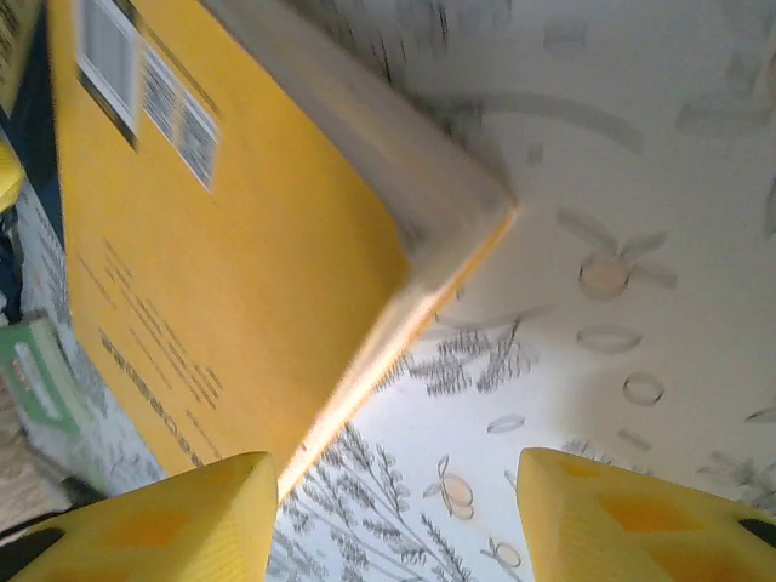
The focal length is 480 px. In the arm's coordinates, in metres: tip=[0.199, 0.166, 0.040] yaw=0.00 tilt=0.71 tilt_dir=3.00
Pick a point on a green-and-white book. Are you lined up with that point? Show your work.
Green-and-white book: at (30, 364)
Going straight down, the gripper lands at: (476, 404)
Offset right in the picture ≈ -0.372 m
Offset up in the picture ≈ -0.106 m (measured parallel to the ground, though from here the point appears above the landing spot)
Picture right, in the arm's axes = (cos(yaw), sin(yaw)) = (cos(0.00), sin(0.00)) = (1.000, 0.000)
Picture up, in the arm's axes = (-sin(yaw), cos(yaw)) = (0.000, 1.000)
Move = offset right × picture right + offset up × picture up = -0.372 × (1.000, 0.000) + (-0.106) × (0.000, 1.000) = (-0.372, -0.106) m
Goal = tip + move = (0.199, 0.166) + (-0.372, -0.106) = (-0.173, 0.060) m
Length of the move = √((-0.372)² + (-0.106)²) = 0.387 m
Lined up (within 0.02 m)? 0.387 ≥ 0.02, so no
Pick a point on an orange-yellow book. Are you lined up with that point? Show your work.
Orange-yellow book: at (206, 243)
Going straight down, the gripper lands at: (476, 404)
Offset right in the picture ≈ -0.062 m
Offset up in the picture ≈ 0.037 m
Picture right, in the arm's axes = (cos(yaw), sin(yaw)) = (cos(0.00), sin(0.00)) = (1.000, 0.000)
Picture up, in the arm's axes = (-sin(yaw), cos(yaw)) = (0.000, 1.000)
Move = offset right × picture right + offset up × picture up = -0.062 × (1.000, 0.000) + 0.037 × (0.000, 1.000) = (-0.062, 0.037) m
Goal = tip + move = (0.199, 0.166) + (-0.062, 0.037) = (0.137, 0.203) m
Length of the move = √((-0.062)² + 0.037²) = 0.072 m
Lined up (within 0.02 m)? 0.072 ≥ 0.02, so no
